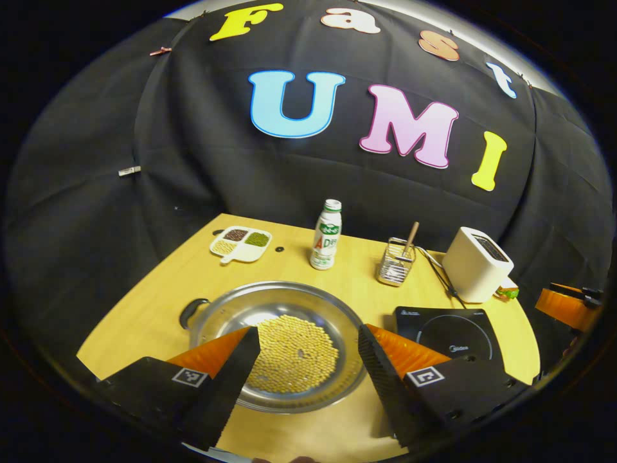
Query: For the surface at (286, 114) and the black induction cooktop at (447, 331), which is farther from the camera?
Result: The surface at (286, 114)
Query: Going by depth from the camera, is the surface at (436, 184) the nearer one relative to the short black handle at (191, 311)?
Result: No
Query: For this image, determine the depth of the steel pot at (280, 302). Round it.
Result: 37 cm
Query: please estimate depth for the surface at (375, 162)
Round it.
Result: 66 cm
Query: Give me the depth of the surface at (276, 206). Round it.
Result: 77 cm
Query: How far back from the lens is the surface at (247, 301)? Round it.
Result: 35 cm
Query: Compute the depth of the surface at (198, 328) in camera coordinates. Round it.
Result: 25 cm
